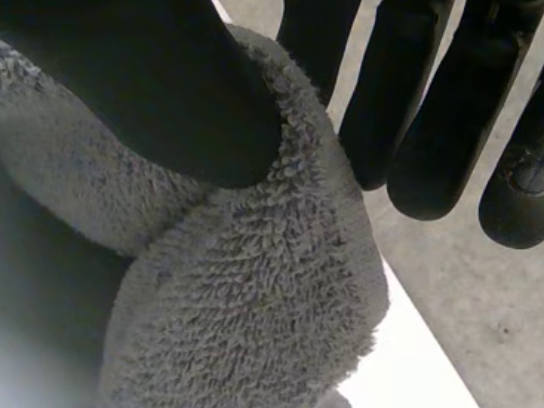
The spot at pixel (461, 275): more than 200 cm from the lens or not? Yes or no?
No.
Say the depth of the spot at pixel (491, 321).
~65.7 cm.
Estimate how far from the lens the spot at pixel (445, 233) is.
~70.1 cm.
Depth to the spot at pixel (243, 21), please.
~91.8 cm.
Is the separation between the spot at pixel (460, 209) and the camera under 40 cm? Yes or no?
No.
